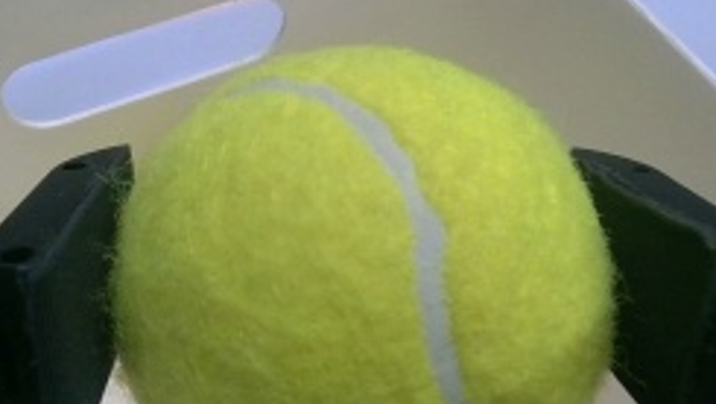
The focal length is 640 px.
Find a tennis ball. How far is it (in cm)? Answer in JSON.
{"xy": [360, 291], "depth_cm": 7.3}
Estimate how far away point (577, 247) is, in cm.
8.2
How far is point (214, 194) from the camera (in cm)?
8.1
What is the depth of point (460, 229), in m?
0.075
